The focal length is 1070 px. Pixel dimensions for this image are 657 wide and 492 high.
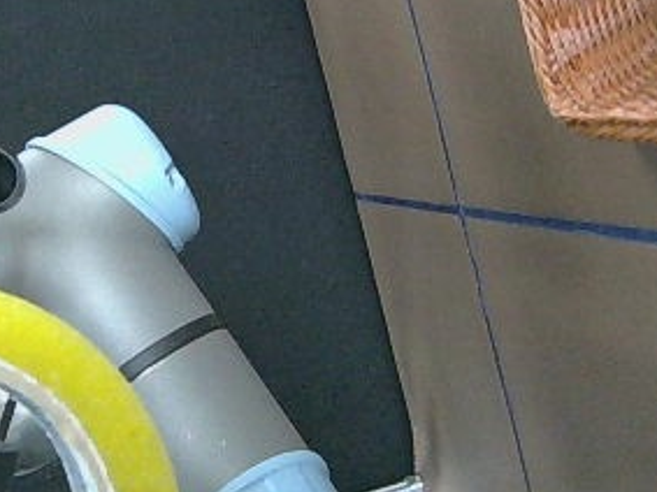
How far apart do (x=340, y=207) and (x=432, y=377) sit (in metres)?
0.258

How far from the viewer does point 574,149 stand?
753 mm

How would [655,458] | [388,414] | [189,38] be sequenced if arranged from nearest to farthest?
[655,458] → [189,38] → [388,414]

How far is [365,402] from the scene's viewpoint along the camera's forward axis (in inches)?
56.25

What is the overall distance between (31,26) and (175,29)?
0.182 m

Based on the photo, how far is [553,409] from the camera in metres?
0.927

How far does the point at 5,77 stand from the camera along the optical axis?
4.291ft

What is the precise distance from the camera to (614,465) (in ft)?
2.771

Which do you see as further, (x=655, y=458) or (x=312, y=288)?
(x=312, y=288)

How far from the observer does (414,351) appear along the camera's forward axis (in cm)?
132.4

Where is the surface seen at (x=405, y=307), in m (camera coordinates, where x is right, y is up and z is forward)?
(0.089, -0.072, 1.303)

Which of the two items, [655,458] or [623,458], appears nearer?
[655,458]

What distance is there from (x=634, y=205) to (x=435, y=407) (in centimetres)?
64.0

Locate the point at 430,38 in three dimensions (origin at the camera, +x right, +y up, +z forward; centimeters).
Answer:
(9.1, 18.6, 96.2)

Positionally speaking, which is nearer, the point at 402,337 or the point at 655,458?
the point at 655,458

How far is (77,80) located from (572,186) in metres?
0.753

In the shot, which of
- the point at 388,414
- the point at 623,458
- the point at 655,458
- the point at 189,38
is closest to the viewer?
the point at 655,458

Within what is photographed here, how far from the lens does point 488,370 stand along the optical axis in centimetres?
106.7

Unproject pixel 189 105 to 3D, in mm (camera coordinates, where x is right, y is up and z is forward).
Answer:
(-177, 179, 1353)

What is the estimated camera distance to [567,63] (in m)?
0.601

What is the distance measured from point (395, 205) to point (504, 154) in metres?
0.357

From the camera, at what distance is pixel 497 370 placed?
3.407ft

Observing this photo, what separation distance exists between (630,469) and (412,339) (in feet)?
1.692
